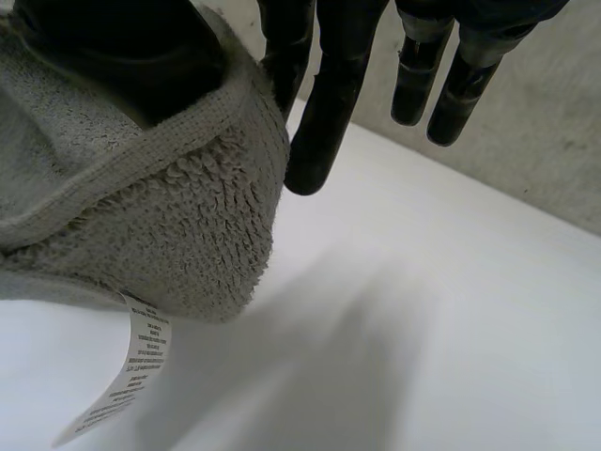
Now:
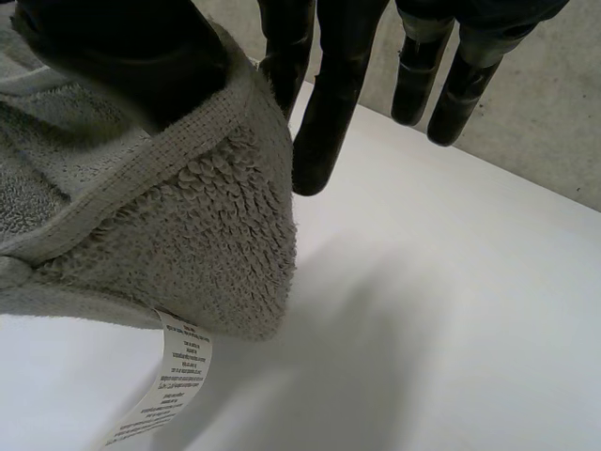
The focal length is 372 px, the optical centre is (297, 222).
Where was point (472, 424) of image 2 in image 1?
[418, 415]
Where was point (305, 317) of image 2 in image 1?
[261, 319]
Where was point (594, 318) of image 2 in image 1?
[535, 311]
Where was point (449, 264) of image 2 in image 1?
[402, 264]
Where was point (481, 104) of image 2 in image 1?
hidden
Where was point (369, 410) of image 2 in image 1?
[320, 406]
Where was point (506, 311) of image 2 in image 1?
[455, 308]
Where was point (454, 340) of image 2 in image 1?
[405, 337]
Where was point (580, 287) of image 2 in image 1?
[524, 283]
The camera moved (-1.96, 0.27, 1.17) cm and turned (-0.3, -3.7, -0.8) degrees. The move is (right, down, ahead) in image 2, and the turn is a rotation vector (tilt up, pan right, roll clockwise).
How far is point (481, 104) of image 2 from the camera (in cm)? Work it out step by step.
Same point in image 1: hidden, so can't triangulate
Depth by eye ≈ 60.4 cm
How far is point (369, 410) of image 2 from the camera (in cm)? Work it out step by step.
Same point in image 1: (320, 406)
Lens distortion: small
Corrected for the turn = (320, 406) rotated by (0.3, 3.7, 0.8) degrees = (342, 405)
Parallax in x = 342 - 369 = -27 px
Pixels from centre = 342 - 297 = 45 px
Depth = (focal length * move right - pixels from centre * move ahead) / parallax = (372 * (-1.96) - 45 * 1.17) / (-27) = (-729.12 - 52.65) / (-27) = -781.77 / (-27) = 29.0 cm
